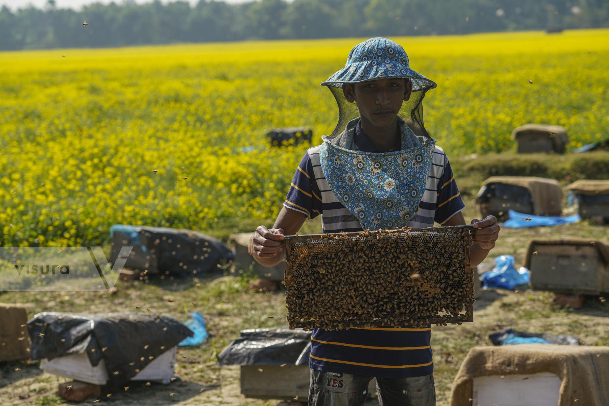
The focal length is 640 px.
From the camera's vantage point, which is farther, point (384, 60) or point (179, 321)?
point (179, 321)

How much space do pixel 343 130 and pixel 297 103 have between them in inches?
699

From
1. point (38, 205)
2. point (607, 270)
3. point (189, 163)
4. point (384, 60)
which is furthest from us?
point (189, 163)

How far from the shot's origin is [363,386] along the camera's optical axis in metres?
2.36

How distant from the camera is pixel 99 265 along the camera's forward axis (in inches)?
306

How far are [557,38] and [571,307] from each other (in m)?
35.5

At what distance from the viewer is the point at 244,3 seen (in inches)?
2963

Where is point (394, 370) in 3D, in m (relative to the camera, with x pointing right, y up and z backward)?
(0.32, -0.60, -2.31)

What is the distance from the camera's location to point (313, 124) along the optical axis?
16.2 meters

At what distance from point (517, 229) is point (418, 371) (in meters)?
7.06

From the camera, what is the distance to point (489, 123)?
47.8 feet

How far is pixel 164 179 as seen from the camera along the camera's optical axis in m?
11.1

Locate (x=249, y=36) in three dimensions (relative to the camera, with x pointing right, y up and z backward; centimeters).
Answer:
(-595, 1816, -7019)

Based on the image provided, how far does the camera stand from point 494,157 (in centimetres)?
1200

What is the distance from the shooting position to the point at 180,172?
36.6ft

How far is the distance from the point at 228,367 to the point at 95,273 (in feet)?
10.4

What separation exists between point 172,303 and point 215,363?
63.7 inches

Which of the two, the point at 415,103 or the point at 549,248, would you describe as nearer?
the point at 415,103

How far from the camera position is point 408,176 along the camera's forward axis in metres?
2.36

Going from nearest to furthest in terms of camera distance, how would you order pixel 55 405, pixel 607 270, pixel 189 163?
pixel 55 405
pixel 607 270
pixel 189 163

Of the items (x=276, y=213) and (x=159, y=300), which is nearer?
(x=159, y=300)

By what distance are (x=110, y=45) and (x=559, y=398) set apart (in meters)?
69.1

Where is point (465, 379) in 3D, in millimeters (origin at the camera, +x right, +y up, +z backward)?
(907, -993, -3633)
